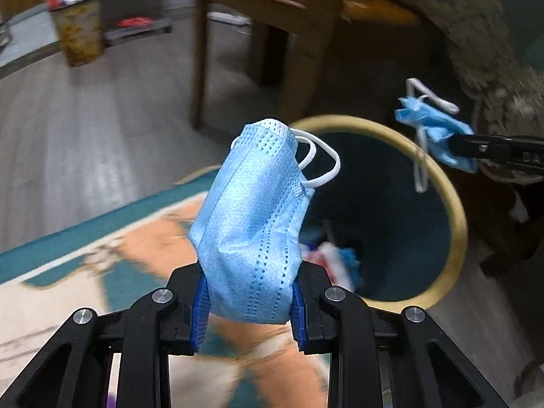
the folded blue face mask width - 4.3 centimetres
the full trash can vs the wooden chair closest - the wooden chair
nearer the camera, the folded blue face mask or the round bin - the folded blue face mask
